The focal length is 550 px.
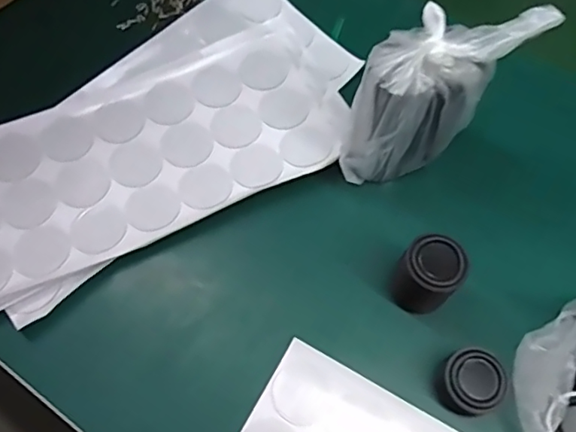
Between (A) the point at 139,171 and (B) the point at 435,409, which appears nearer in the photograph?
(B) the point at 435,409

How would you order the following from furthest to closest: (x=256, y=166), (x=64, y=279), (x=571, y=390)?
1. (x=256, y=166)
2. (x=64, y=279)
3. (x=571, y=390)

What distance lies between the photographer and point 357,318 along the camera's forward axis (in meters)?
0.384

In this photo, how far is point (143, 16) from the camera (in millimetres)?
483

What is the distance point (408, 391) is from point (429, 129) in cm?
17.7

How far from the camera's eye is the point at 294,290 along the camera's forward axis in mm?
383

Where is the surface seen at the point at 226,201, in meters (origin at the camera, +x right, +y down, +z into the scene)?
(-0.045, -0.011, 0.404)

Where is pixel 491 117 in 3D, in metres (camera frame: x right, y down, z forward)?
(0.180, -0.087, 0.487)

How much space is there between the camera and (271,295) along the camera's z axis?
0.381m

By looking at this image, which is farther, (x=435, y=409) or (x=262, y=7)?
(x=262, y=7)

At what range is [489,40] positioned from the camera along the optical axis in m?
0.318

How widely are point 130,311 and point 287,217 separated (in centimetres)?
12.7

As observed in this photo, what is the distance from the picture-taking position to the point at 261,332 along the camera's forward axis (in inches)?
14.72

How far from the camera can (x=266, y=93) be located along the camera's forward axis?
0.451m

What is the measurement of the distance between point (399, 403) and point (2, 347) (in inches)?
10.41

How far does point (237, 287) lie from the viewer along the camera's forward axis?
384 millimetres

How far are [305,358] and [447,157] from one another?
0.196m

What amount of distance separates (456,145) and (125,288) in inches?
11.01

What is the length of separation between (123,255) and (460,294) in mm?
240

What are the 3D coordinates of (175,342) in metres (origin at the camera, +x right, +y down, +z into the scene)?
(-0.076, 0.085, 0.371)

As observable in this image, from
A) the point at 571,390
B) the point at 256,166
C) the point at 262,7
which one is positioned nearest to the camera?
the point at 571,390

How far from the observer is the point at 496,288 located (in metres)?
0.394

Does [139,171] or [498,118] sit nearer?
[139,171]
